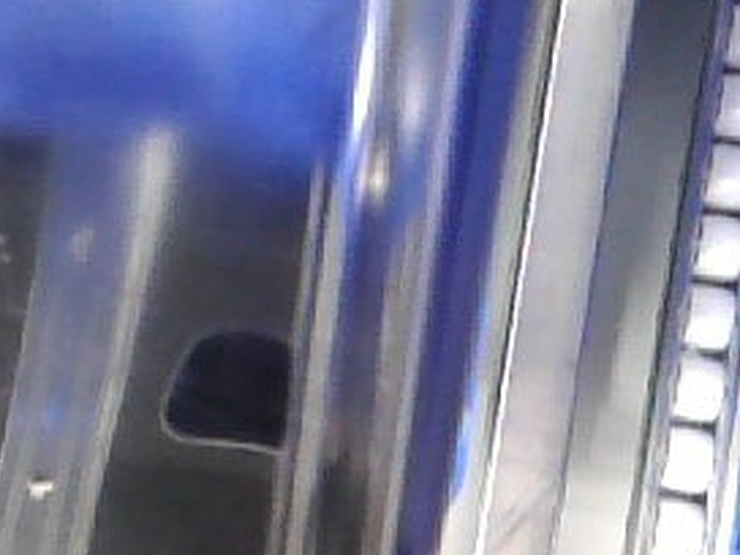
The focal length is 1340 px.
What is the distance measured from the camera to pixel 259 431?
0.26 meters

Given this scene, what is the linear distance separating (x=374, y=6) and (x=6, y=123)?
12.8 centimetres

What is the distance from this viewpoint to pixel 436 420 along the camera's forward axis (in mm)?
118

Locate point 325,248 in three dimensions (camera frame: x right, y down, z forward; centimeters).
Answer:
(-0.9, -0.5, 25.5)

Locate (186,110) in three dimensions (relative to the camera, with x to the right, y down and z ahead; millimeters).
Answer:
(-35, -32, 256)

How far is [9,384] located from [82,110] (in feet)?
0.18

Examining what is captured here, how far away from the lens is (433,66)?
13.0cm

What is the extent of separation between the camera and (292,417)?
25.6 cm

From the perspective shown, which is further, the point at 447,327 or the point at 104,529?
the point at 104,529

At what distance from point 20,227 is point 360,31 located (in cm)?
12.0

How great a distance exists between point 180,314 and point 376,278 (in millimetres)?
142

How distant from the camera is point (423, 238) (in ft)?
0.40

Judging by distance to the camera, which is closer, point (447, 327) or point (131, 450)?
point (447, 327)

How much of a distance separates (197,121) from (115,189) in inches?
0.83

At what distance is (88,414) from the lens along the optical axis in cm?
25.8

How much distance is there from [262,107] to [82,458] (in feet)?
0.25

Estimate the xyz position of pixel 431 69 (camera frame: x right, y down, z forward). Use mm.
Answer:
(6, -20, 130)

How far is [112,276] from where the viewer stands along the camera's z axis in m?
0.26

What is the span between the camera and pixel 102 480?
0.841ft

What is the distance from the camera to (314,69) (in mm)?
214
